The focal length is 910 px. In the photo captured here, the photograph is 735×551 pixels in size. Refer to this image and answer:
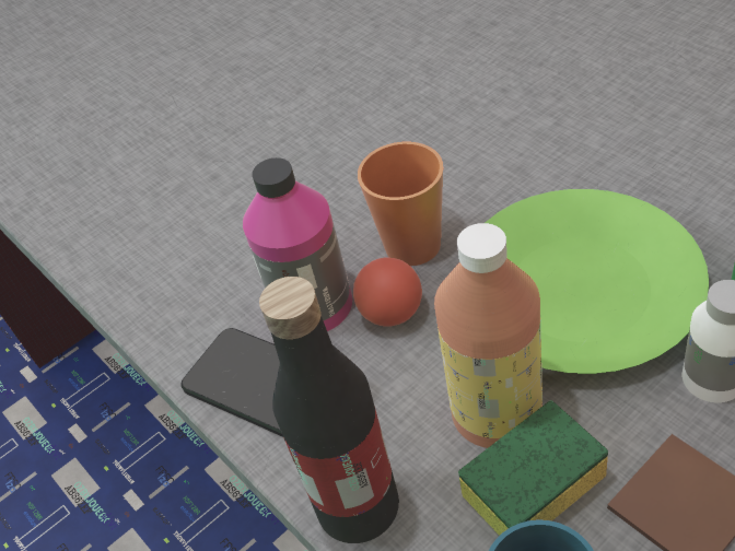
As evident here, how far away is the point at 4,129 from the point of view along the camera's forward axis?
103.7 centimetres

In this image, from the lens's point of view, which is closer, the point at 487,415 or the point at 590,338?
the point at 487,415

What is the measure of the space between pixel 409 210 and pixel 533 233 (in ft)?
0.408

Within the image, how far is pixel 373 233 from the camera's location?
2.744 feet

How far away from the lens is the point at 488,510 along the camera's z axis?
0.608 meters

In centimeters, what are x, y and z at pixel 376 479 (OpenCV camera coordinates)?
(0.6, 13.3, 59.1)

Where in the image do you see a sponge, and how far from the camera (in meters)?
(534, 470), 0.612 meters

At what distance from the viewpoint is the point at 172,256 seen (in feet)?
2.812

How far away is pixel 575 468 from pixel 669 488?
0.070m

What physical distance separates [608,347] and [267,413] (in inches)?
10.66

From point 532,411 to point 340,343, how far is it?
0.596 feet

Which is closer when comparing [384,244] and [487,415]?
[487,415]

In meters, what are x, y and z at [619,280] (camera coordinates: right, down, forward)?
(0.210, 0.004, 0.749)

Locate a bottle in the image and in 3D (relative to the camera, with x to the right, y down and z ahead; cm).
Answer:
(296, 237), at (-5.3, -2.8, 68.7)

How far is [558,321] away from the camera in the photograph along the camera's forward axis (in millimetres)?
730

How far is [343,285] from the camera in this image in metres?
0.755

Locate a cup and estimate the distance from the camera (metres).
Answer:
(407,215), 0.745 metres

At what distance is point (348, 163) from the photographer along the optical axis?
2.978 feet

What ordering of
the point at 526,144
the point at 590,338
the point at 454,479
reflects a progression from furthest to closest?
the point at 526,144 → the point at 590,338 → the point at 454,479

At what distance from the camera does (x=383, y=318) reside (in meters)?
0.729
